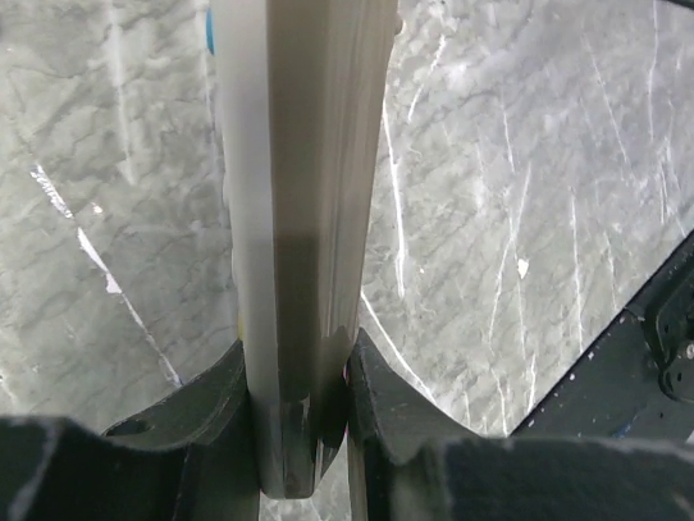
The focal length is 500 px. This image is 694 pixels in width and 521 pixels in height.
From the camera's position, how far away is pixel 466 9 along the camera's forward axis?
0.240m

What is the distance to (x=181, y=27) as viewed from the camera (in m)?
0.169

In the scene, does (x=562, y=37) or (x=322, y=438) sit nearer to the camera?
(x=322, y=438)

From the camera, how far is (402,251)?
222 mm

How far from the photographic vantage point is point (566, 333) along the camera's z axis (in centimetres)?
28.8

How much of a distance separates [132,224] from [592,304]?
0.851 ft

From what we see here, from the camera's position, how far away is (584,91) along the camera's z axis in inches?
11.49

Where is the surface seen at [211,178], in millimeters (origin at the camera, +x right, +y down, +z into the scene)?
(-47, -29, 175)

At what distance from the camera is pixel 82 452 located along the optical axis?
3.4 centimetres

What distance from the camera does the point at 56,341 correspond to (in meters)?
0.149

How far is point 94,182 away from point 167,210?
0.024 m

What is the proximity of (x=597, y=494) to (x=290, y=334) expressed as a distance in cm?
5.7

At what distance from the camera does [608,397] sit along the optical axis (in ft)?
1.013

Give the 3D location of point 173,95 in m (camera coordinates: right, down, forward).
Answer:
(-0.058, -0.055, 0.167)

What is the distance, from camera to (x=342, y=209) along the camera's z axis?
0.075 metres

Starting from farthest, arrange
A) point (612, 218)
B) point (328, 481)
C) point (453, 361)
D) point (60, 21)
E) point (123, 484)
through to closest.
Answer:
point (612, 218)
point (453, 361)
point (328, 481)
point (60, 21)
point (123, 484)

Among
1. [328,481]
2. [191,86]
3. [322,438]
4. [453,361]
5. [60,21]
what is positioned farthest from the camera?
[453,361]

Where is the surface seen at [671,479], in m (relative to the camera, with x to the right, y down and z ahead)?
(0.020, 0.014, 0.031)

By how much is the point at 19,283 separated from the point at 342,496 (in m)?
0.146

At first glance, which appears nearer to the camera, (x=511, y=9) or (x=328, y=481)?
(x=328, y=481)

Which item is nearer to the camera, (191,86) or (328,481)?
(191,86)

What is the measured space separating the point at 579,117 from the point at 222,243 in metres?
0.222

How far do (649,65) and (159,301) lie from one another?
336 millimetres
